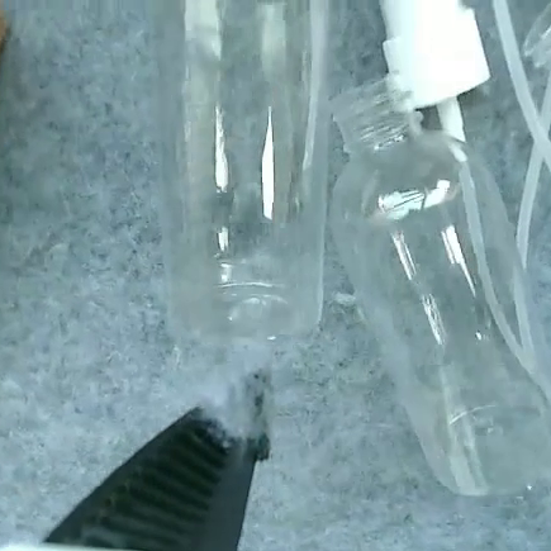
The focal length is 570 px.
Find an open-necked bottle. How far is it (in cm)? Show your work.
Pixel: (445, 305)
Edge pixels: (362, 315), (519, 259)
Apparent size = √((519 - 362)² + (315 - 259)²) = 167 px
Actual size ≈ 4.9 cm
Distance = focal length · actual size / apparent size = 570 · 4.9 / 167 = 16.7 cm
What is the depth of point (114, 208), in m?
0.170
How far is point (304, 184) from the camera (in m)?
0.164
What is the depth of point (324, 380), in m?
0.185
